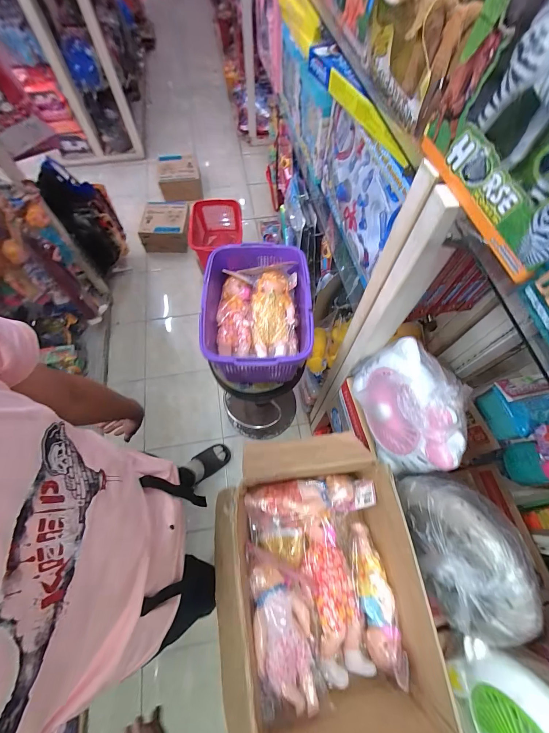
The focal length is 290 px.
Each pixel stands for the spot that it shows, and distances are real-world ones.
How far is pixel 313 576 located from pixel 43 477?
0.606 metres

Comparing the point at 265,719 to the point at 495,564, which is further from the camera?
the point at 265,719

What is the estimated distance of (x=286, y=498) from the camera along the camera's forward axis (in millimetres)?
626

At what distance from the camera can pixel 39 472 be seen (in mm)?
252

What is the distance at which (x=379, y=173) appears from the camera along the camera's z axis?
0.601 m

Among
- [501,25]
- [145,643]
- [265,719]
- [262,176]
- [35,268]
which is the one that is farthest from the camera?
[262,176]

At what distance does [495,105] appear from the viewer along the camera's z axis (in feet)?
0.991

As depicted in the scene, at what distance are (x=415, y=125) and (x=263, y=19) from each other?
3.643 feet

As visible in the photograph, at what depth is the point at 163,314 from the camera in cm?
181.0

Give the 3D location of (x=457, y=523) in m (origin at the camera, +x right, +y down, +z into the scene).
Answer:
(0.290, 0.248, 0.462)

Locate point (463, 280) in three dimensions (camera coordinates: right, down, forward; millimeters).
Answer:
(393, -179, 608)

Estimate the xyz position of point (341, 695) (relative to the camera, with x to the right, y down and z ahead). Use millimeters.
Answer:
(131, 643, 571)

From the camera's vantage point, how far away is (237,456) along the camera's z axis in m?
1.423

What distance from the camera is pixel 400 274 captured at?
47.4 cm

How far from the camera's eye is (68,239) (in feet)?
4.500

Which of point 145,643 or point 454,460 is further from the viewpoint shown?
point 454,460

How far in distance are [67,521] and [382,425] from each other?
57.7 centimetres

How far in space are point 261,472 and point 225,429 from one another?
93.0 cm

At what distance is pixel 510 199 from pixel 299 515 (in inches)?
24.10

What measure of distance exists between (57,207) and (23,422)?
1724 millimetres

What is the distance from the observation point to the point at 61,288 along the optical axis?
1278mm

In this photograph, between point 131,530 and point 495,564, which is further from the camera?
point 495,564

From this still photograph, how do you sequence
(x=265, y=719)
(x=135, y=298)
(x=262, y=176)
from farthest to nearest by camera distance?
(x=262, y=176) > (x=135, y=298) > (x=265, y=719)
